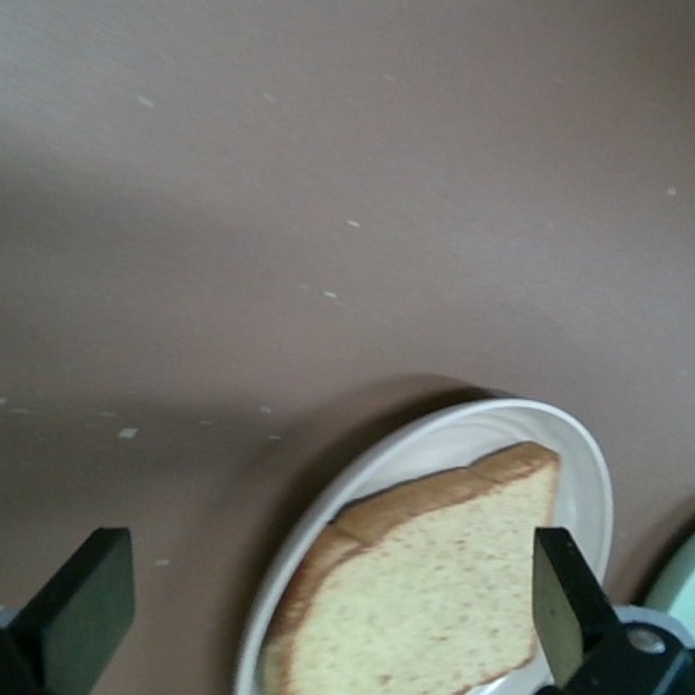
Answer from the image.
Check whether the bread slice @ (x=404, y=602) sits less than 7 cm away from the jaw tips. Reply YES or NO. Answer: NO
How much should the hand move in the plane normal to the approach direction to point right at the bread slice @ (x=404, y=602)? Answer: right 2.1 cm, down 7.7 cm
